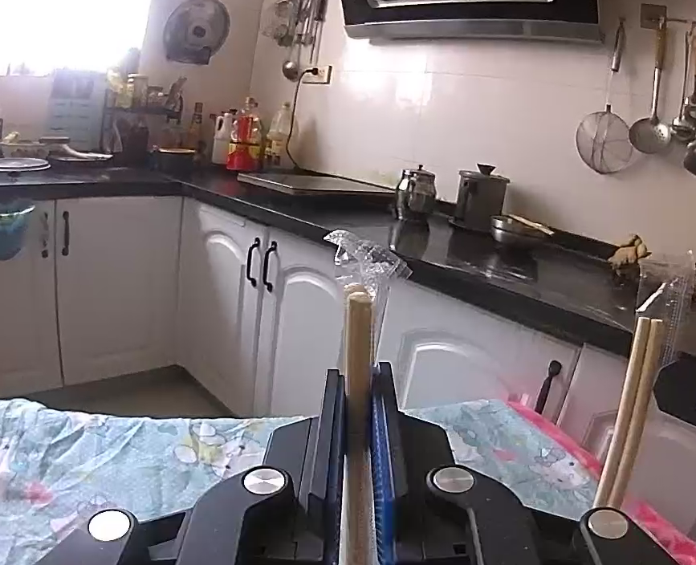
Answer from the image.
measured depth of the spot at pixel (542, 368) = 74 cm
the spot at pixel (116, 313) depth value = 141 cm
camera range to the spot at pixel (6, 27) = 131 cm
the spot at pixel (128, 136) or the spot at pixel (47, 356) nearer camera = the spot at pixel (47, 356)
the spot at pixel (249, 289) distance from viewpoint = 128 cm
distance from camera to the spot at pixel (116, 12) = 159 cm
